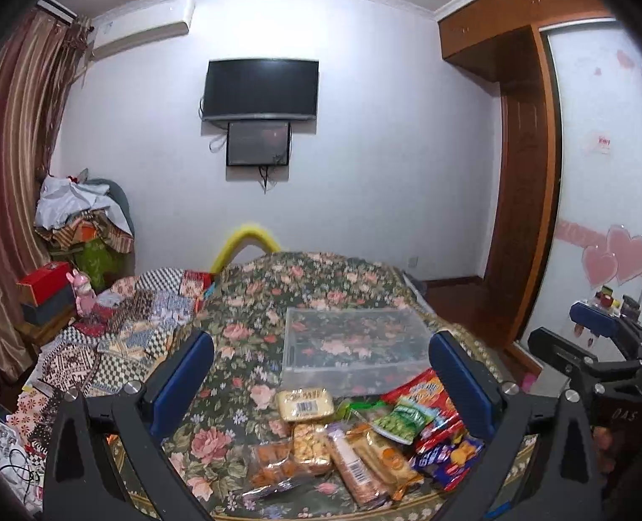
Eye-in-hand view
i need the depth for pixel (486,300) Around 1.988 m
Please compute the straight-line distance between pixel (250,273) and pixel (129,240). Around 1.134 m
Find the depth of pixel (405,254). Around 2.032 m
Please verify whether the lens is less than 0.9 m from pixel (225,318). Yes
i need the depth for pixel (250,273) Around 0.860 m
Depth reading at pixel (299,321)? Around 0.485 m
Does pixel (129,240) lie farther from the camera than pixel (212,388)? Yes
